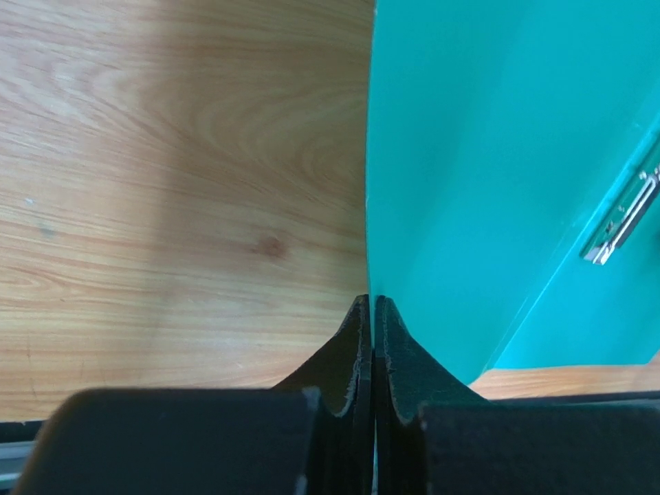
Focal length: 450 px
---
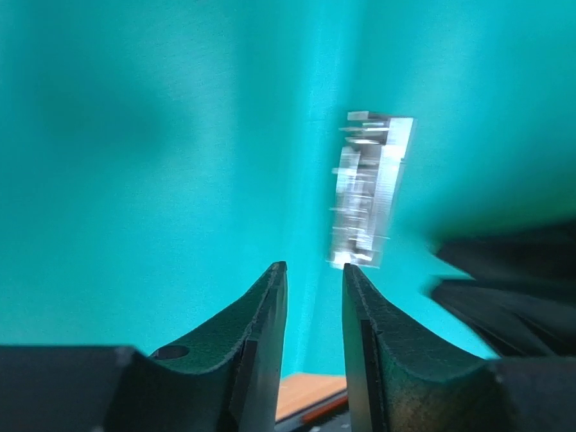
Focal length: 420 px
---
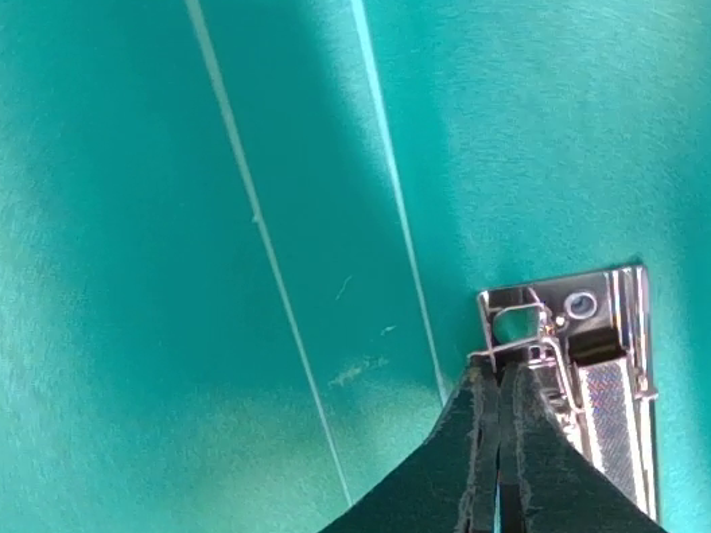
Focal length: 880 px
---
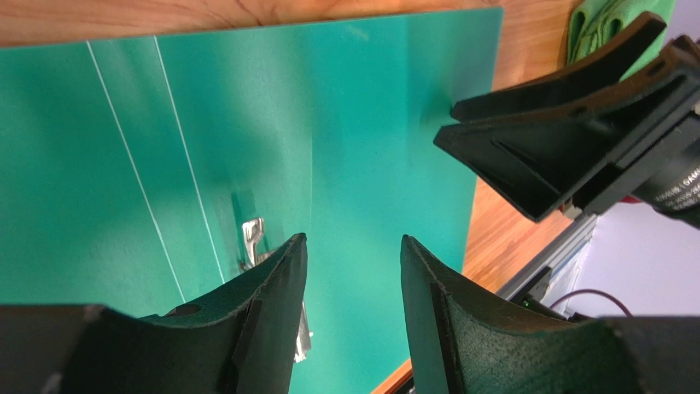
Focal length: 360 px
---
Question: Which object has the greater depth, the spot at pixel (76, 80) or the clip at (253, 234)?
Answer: the clip at (253, 234)

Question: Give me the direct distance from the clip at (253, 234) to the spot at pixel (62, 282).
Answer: 0.080 m

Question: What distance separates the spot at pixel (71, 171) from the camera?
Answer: 0.126 m

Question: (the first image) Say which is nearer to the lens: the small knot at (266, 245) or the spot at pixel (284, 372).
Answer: the small knot at (266, 245)

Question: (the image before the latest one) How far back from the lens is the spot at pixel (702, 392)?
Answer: 0.153 m

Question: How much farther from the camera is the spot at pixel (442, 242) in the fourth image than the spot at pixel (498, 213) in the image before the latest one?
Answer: 0.195 m

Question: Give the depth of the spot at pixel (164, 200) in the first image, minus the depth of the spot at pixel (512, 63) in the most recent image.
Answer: -0.101 m

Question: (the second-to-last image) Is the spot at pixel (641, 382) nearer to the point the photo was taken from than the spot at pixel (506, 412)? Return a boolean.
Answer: false

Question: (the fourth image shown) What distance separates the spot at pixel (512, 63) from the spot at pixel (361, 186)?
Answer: 0.175 m

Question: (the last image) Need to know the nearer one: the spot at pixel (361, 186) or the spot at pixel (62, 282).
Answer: the spot at pixel (62, 282)

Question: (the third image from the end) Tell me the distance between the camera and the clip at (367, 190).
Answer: 0.247 m

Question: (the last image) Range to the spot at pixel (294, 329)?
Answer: 0.120 m

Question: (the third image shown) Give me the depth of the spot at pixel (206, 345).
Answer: 0.138 m

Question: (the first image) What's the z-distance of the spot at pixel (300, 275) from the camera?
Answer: 0.234 m

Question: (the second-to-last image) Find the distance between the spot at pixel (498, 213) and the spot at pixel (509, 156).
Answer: 0.009 m

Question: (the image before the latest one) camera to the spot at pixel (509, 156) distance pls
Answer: 0.128 m

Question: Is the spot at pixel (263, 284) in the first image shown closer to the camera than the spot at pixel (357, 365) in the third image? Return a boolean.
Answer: false

